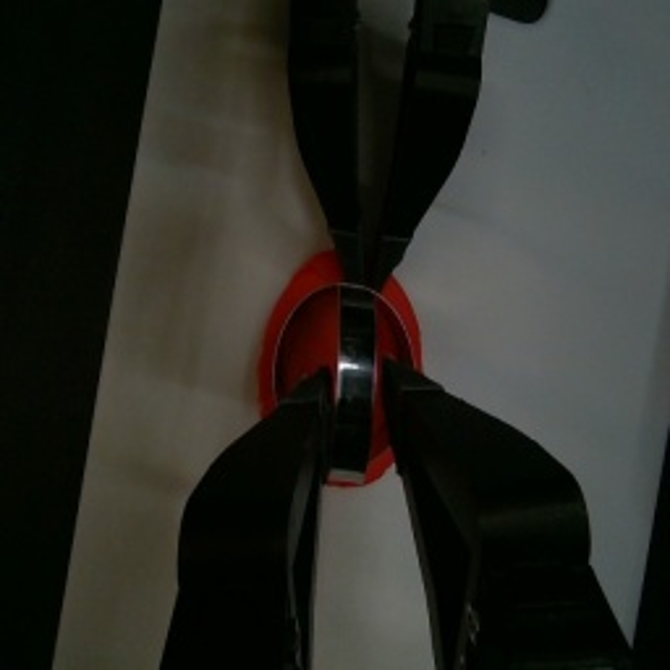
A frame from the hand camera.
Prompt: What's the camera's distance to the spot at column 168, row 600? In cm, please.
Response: 19.2 cm from the camera.

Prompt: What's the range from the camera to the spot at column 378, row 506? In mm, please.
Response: 199 mm or so.

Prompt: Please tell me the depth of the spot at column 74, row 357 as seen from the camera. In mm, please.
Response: Estimated at 186 mm.

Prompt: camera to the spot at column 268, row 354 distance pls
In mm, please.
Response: 186 mm, roughly.

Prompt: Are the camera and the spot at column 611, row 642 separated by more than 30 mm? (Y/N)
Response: Y

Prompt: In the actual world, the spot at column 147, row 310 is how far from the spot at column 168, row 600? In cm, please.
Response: Looks like 10.3 cm.

